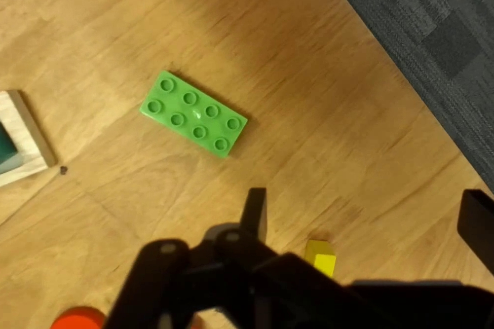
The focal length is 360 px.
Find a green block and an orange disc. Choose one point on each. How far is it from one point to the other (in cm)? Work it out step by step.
Green block: at (177, 105), depth ≈ 23.4 cm
Orange disc: at (83, 314), depth ≈ 25.6 cm
Gap across the image ≈ 16.3 cm
Depth gap = 25.6 − 23.4 = 2.2 cm
Straight-line distance = √(gap across the image² + depth gap²) = √(16.3² + 2.2²) = 16.4 cm
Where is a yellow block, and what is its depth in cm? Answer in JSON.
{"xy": [320, 256], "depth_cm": 25.5}
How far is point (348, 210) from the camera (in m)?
0.284
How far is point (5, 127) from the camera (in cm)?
22.4
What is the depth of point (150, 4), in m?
0.238
